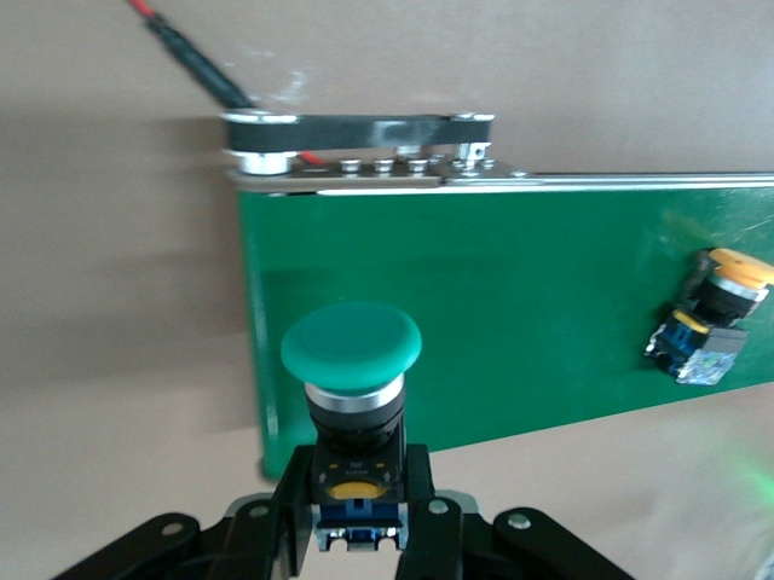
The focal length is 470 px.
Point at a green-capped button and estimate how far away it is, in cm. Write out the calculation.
Location: (351, 347)
Edge pixels: (281, 348), (420, 348)
Apparent size = 420 - 281 = 139 px
True size ≈ 4.0 cm
Distance from the camera = focal length * true size / apparent size = 470 * 4.0 / 139 = 13.5 cm
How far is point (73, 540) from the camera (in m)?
0.300
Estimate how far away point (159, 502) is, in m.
0.308
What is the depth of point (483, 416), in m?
0.262
